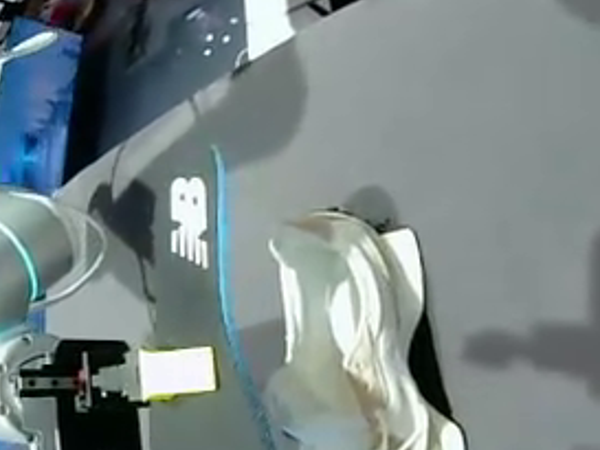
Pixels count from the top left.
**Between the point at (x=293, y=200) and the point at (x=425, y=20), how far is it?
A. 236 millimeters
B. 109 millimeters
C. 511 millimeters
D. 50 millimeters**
A. 236 millimeters

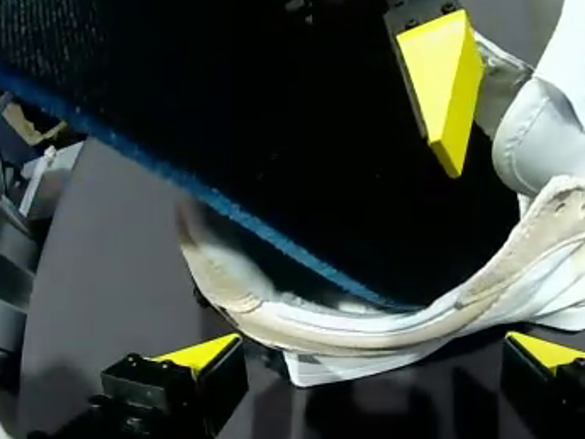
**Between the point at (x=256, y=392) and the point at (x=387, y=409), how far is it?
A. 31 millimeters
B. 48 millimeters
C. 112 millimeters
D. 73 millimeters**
D. 73 millimeters

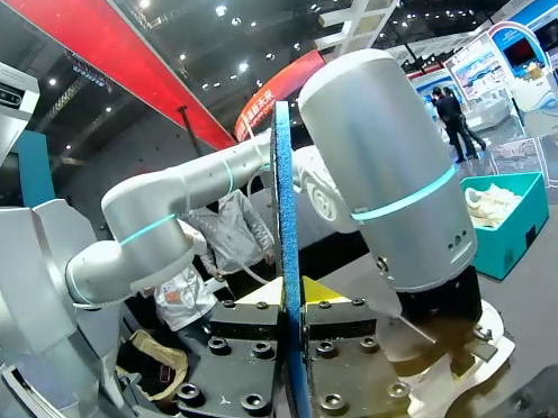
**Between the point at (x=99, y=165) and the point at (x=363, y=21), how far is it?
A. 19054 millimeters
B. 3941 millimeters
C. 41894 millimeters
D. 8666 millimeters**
D. 8666 millimeters

